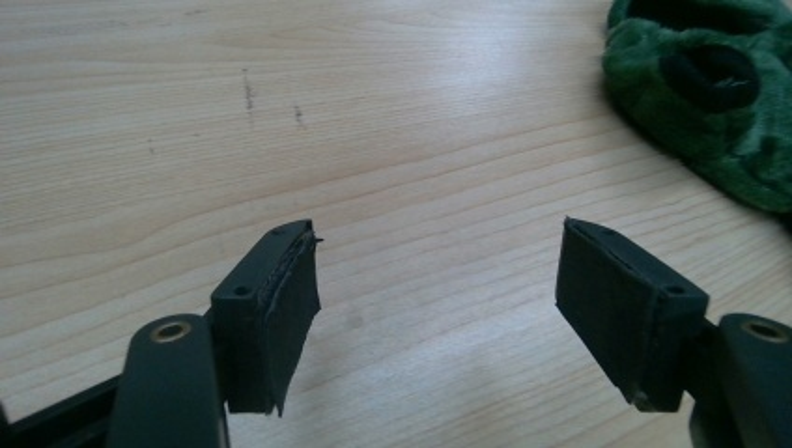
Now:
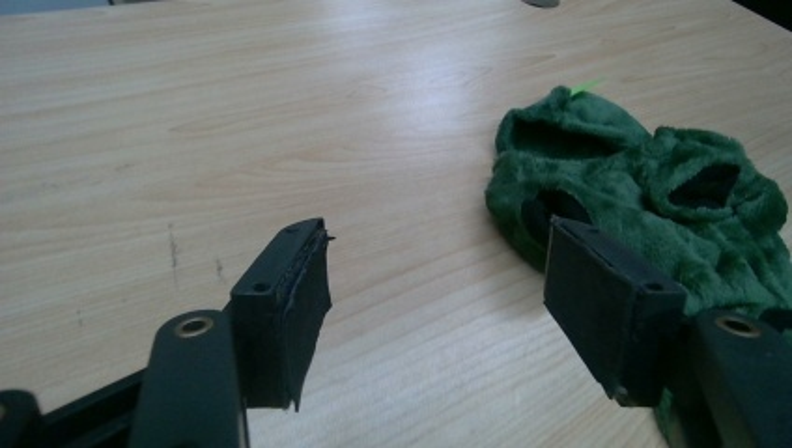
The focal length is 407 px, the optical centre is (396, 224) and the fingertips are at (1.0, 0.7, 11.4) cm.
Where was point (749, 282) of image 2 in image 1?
out of view
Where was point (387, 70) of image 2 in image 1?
out of view
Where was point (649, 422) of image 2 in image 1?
out of view
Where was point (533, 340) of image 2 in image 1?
[657, 219]
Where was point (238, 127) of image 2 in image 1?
out of view
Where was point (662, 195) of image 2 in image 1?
out of view
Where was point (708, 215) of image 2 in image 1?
out of view
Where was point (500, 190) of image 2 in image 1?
[623, 54]
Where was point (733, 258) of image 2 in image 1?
out of view
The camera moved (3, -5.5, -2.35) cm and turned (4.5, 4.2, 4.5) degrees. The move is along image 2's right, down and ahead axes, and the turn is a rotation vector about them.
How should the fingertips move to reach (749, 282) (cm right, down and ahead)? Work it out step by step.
Match in image 1: out of view, so can't triangulate
Depth ≈ 20.5 cm
Right of the camera ≈ 18.0 cm
Down from the camera ≈ 3.0 cm
Offset = (right, down, depth) - fingertips = (18.0, 3.0, 20.5) - (1.0, 0.7, 11.4) = (17.0, 2.3, 9.1) cm
Between the fingers? no
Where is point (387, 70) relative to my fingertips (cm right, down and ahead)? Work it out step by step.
Match in image 1: out of view, so can't triangulate
Depth ≈ 33.3 cm
Right of the camera = (x - centre x) × depth / focal length = (387 - 396) × 33.3 / 407 = -0.7 cm
Down from the camera = (y - centre y) × depth / focal length = (70 - 224) × 33.3 / 407 = -12.6 cm
Offset = (right, down, depth) - fingertips = (-0.7, -12.6, 33.3) - (1.0, 0.7, 11.4) = (-1.7, -13.3, 21.9) cm
Between the fingers? no
